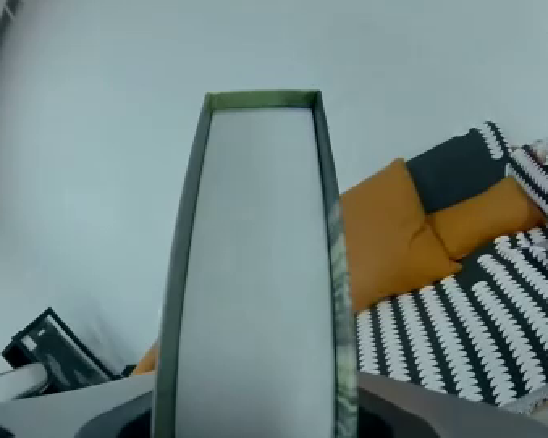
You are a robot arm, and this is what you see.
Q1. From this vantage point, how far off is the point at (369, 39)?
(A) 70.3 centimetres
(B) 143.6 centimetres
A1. (A)

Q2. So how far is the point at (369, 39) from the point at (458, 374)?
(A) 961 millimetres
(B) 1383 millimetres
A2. (A)

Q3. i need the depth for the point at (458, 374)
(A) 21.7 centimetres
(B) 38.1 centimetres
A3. (B)

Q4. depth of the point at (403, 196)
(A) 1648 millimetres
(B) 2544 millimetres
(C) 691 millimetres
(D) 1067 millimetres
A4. (C)

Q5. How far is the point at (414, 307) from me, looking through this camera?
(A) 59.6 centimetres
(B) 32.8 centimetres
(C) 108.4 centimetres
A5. (A)

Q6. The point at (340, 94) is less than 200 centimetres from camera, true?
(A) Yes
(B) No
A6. (A)

